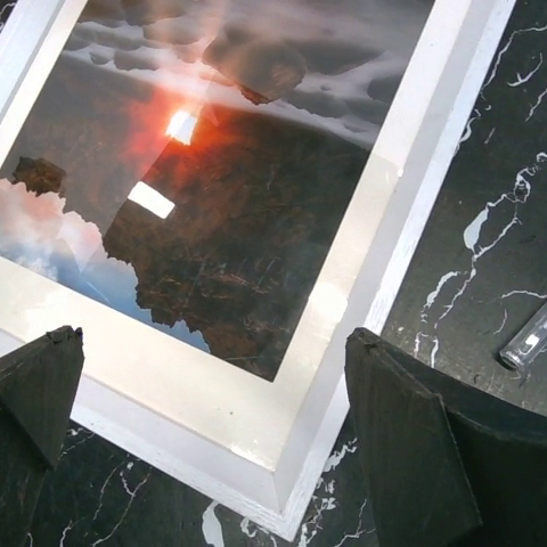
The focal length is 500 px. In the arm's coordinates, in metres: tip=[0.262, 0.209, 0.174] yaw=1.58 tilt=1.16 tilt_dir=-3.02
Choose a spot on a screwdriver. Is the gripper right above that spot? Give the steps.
Screwdriver: at (531, 341)
Going straight down, the gripper lands at: (285, 373)
Error right in the picture ~ 0.132 m
Error up in the picture ~ 0.012 m
Picture right, in the arm's axes = (cos(yaw), sin(yaw)) = (cos(1.58), sin(1.58)) = (-0.009, 1.000)
Picture up, in the arm's axes = (-sin(yaw), cos(yaw)) = (-1.000, -0.009)
Move = error right * picture right + error up * picture up = 0.132 * (-0.009, 1.000) + 0.012 * (-1.000, -0.009) = (-0.013, 0.132) m
Goal = tip + move = (0.262, 0.209) + (-0.013, 0.132) = (0.249, 0.341) m
Length of the move = sqrt((-0.013)**2 + 0.132**2) = 0.133 m
Lined up (within 0.02 m)? 0.133 >= 0.02, so no
